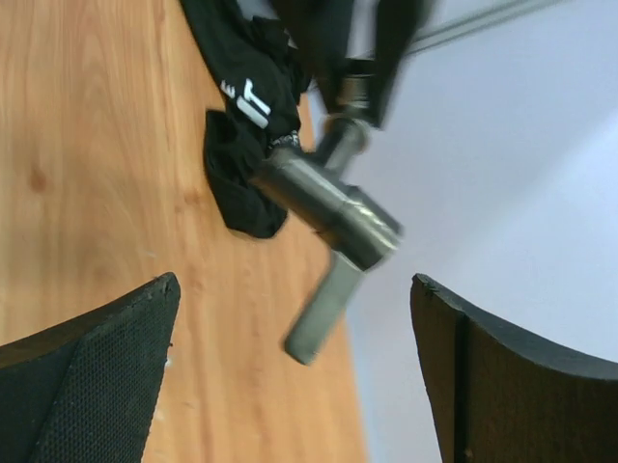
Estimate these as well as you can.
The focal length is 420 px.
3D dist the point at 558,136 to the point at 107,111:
69.0 cm
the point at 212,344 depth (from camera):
41.3 cm
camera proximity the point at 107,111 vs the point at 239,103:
the point at 107,111
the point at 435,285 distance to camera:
12.7 cm
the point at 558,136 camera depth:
69.7 cm
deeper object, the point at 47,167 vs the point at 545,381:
the point at 47,167
